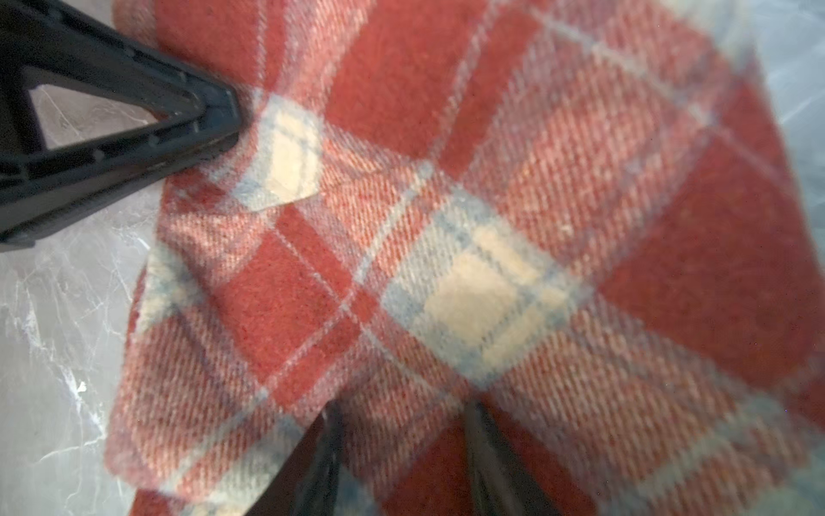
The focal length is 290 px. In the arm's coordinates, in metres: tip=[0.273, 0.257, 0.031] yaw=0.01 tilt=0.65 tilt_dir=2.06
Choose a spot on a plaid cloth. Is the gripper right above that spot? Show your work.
Plaid cloth: pixel (496, 208)
Going straight down, the gripper lands at: (399, 415)
Error right in the picture ≈ 0.033 m
Error up in the picture ≈ 0.058 m
Picture right, in the arm's axes = (cos(yaw), sin(yaw)) = (cos(0.01), sin(0.01)) = (1.000, 0.010)
Picture up, in the arm's axes = (-sin(yaw), cos(yaw)) = (-0.010, 1.000)
Move = error right × picture right + error up × picture up = 0.033 × (1.000, 0.010) + 0.058 × (-0.010, 1.000) = (0.032, 0.058) m
Goal = tip + move = (0.273, 0.257) + (0.032, 0.058) = (0.305, 0.315) m
Length of the move = √(0.032² + 0.058²) = 0.066 m
Lined up (within 0.02 m)? 0.066 ≥ 0.02, so no
